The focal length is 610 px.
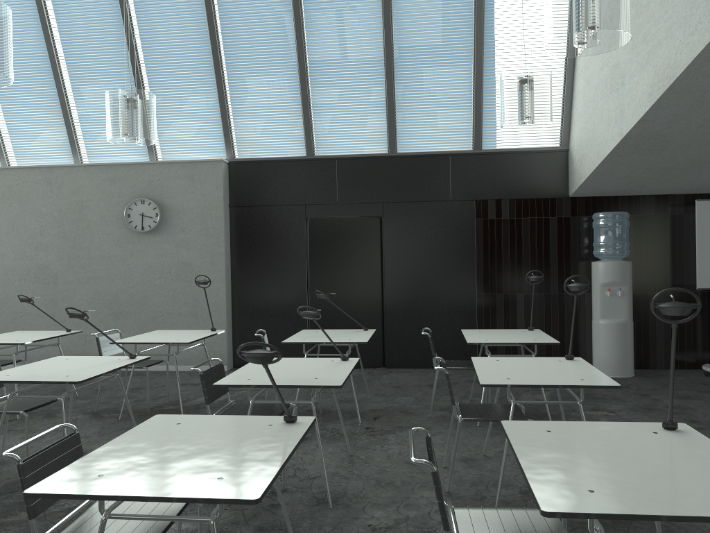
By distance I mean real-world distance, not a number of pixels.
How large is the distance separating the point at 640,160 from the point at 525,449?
4.48 meters

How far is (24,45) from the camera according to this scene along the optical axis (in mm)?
7335

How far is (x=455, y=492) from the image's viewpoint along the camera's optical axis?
346cm

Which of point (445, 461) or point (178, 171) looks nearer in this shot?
point (445, 461)

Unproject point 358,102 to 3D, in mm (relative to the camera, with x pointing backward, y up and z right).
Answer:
(-7179, 1915, 45)

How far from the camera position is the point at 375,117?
7180mm

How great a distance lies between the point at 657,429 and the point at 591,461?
510 mm

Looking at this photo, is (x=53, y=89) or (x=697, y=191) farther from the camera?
(x=53, y=89)

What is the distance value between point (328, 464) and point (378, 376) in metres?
2.95

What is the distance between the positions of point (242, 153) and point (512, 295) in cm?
365

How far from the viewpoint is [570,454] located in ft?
6.67

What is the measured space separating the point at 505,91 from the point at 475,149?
2863 mm

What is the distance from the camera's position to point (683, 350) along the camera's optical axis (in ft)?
22.8

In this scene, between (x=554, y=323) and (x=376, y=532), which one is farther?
(x=554, y=323)

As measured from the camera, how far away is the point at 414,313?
729cm

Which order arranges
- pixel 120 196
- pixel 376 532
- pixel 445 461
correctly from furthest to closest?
pixel 120 196, pixel 445 461, pixel 376 532

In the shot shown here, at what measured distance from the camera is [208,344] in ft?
24.2

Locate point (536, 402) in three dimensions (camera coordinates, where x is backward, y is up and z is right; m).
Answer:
(-3.29, -0.72, 0.97)

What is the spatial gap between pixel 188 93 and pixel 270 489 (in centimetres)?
527

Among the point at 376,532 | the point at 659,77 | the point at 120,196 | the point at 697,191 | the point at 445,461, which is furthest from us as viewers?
the point at 120,196

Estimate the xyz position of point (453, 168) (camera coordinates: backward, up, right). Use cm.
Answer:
(-721, 114, 115)

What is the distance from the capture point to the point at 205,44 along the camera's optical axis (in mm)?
7112

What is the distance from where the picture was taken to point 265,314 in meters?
7.50
